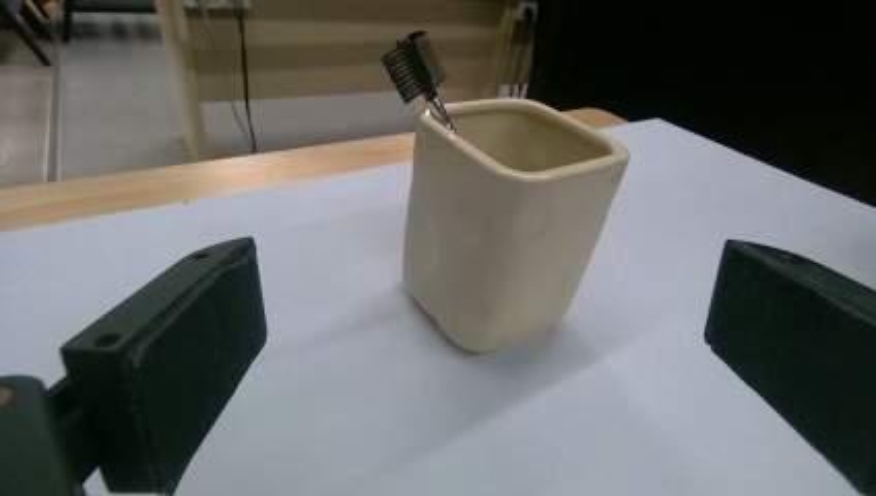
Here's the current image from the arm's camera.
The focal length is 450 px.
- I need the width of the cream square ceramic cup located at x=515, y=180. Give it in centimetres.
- approximately 9.5 centimetres
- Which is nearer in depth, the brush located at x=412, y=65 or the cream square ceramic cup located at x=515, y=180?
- the cream square ceramic cup
